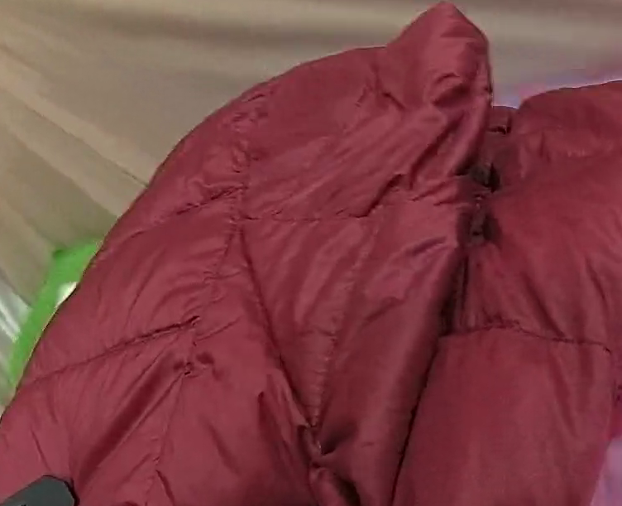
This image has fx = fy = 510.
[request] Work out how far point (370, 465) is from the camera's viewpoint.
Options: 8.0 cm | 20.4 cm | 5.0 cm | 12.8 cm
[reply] 8.0 cm
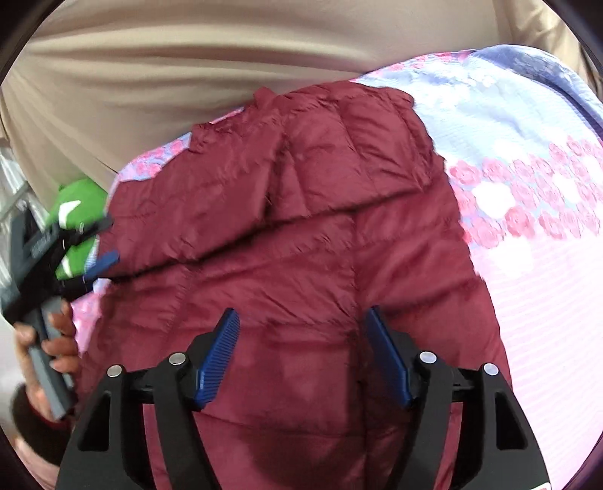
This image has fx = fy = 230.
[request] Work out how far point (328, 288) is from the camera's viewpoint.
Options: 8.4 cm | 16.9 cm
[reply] 16.9 cm
